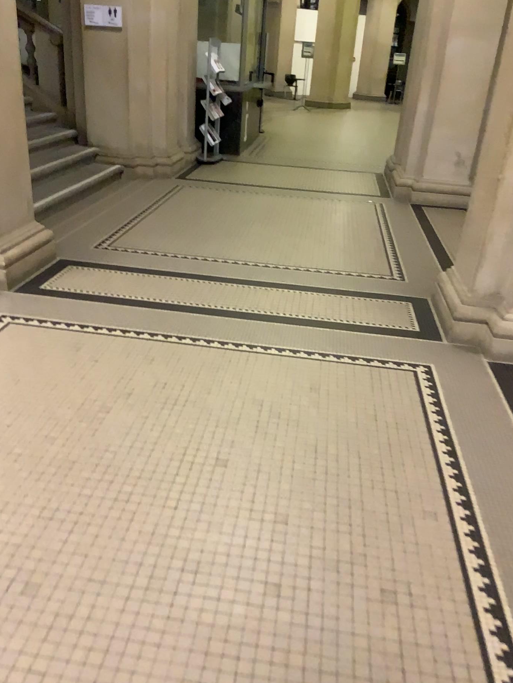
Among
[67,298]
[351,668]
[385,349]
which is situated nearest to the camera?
[351,668]

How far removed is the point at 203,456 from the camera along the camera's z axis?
239cm

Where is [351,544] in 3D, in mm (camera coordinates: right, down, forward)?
(316, 675, 2005)

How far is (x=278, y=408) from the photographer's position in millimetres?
2744

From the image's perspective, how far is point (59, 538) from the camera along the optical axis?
193 centimetres

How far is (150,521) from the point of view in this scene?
80.2 inches

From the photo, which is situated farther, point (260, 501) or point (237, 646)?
point (260, 501)

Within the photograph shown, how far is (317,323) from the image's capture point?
3.65 meters

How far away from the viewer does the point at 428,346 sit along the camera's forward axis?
3460 mm

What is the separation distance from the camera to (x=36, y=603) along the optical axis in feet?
5.60

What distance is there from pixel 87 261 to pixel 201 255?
859 millimetres

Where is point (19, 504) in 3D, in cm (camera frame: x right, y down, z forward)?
(-81, 56, 206)

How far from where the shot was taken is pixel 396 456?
2469 millimetres

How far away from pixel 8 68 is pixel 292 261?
2.32 metres

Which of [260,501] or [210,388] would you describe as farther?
[210,388]

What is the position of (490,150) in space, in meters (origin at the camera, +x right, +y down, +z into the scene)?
(1.31, -1.07, 3.37)

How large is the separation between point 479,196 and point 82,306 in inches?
95.3

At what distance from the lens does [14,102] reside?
3582 mm

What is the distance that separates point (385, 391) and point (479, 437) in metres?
0.48

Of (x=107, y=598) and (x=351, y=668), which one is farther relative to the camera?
(x=107, y=598)

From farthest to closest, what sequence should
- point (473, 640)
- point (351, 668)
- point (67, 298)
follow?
1. point (67, 298)
2. point (473, 640)
3. point (351, 668)

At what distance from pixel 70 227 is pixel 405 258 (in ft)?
9.07

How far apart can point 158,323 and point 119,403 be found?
2.90 feet
